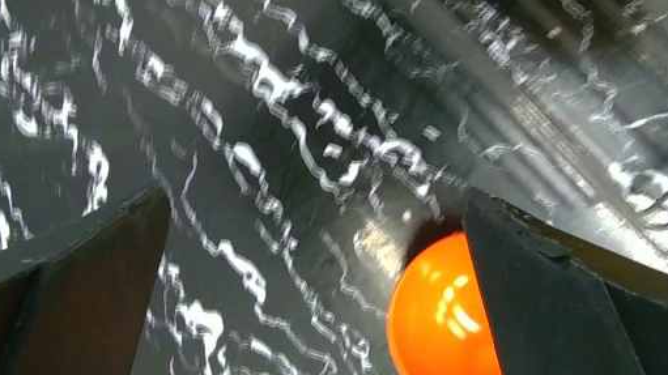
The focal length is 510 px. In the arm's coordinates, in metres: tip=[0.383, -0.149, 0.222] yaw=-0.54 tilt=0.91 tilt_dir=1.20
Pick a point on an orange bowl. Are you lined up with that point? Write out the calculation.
Orange bowl: pixel (442, 349)
Going straight down, the gripper lands at: (385, 166)
Gap right in the image ≈ 0.039 m
Gap up in the image ≈ -0.110 m
Image right, in the arm's axes = (cos(yaw), sin(yaw)) = (cos(-0.54), sin(-0.54)) = (0.858, -0.514)
Image up, in the arm's axes = (-sin(yaw), cos(yaw)) = (0.514, 0.858)
Move = gap right · image right + gap up · image up = 0.039 · (0.858, -0.514) + (-0.110) · (0.514, 0.858) = (-0.023, -0.114) m
New position = tip + move = (0.383, -0.149) + (-0.023, -0.114) = (0.360, -0.263) m
Distance to move = √((-0.023)² + (-0.114)²) = 0.116 m
Lined up (within 0.02 m)? 0.116 ≥ 0.02, so no
